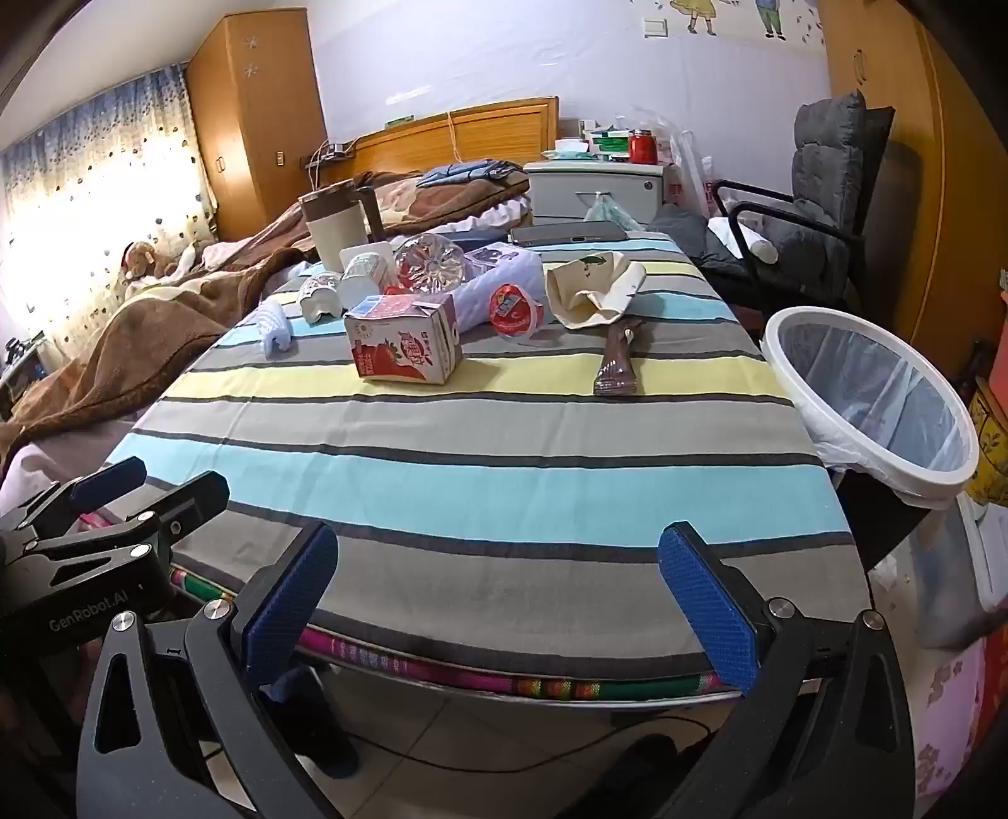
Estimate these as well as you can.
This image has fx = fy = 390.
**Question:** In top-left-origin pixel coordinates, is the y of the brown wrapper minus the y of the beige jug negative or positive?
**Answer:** Positive.

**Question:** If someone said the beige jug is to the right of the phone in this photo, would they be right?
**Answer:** No.

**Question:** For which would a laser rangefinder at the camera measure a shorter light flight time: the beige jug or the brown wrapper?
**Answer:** The brown wrapper.

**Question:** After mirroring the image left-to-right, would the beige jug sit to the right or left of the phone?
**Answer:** Right.

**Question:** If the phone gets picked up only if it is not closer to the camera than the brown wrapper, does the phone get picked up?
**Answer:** Yes.

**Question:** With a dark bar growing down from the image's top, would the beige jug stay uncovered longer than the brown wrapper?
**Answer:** No.

